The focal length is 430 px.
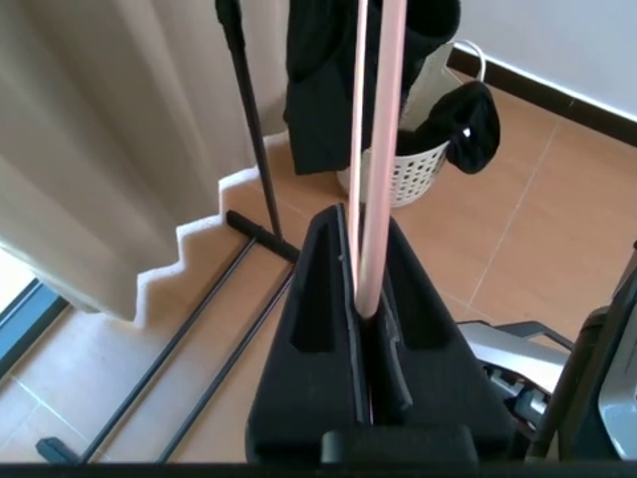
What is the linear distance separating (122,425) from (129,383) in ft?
0.333

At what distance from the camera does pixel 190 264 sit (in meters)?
1.259

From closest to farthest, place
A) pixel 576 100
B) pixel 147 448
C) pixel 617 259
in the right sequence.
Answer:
pixel 147 448, pixel 617 259, pixel 576 100

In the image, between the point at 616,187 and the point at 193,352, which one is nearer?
the point at 193,352

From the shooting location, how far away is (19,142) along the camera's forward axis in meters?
0.681

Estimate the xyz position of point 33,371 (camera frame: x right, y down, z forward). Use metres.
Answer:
(-0.746, 0.347, 1.122)

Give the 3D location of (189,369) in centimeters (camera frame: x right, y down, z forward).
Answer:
(-33.9, 34.3, 112.7)

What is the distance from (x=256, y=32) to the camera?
41.59 inches

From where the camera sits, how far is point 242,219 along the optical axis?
1.295m

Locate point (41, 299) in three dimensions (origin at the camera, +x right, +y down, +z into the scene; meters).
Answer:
(-0.743, 0.162, 1.152)

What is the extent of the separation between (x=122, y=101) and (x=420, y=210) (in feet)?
2.839

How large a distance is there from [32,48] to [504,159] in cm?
127.6

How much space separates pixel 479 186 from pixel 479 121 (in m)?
0.346

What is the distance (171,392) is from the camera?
110.3 cm

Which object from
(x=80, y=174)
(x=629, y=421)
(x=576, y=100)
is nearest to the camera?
(x=629, y=421)

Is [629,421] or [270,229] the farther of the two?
[270,229]

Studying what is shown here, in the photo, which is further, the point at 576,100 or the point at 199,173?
the point at 576,100

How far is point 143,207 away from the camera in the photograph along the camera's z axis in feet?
3.360

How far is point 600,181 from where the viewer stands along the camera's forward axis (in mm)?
1336

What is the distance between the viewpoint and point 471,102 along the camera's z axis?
1.045 m

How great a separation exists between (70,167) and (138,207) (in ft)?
0.768

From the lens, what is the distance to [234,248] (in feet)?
4.201

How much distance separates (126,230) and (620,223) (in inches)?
53.93
